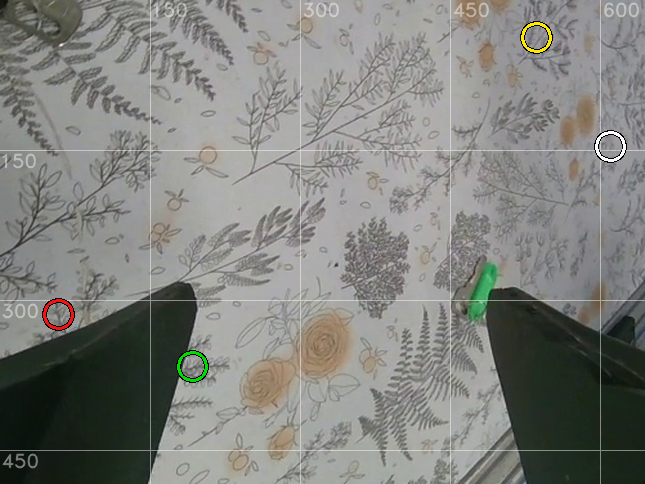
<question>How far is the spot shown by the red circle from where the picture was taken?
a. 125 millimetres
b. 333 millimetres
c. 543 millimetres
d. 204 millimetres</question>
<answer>d</answer>
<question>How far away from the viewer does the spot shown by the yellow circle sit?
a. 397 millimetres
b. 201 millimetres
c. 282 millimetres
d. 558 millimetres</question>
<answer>a</answer>
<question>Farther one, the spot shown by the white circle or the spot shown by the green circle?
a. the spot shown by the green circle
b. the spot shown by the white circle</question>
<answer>b</answer>
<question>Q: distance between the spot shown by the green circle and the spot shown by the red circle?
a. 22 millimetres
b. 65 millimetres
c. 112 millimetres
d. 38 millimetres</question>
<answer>b</answer>
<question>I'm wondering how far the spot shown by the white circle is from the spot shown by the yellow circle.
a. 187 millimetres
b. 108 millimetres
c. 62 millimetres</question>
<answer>a</answer>
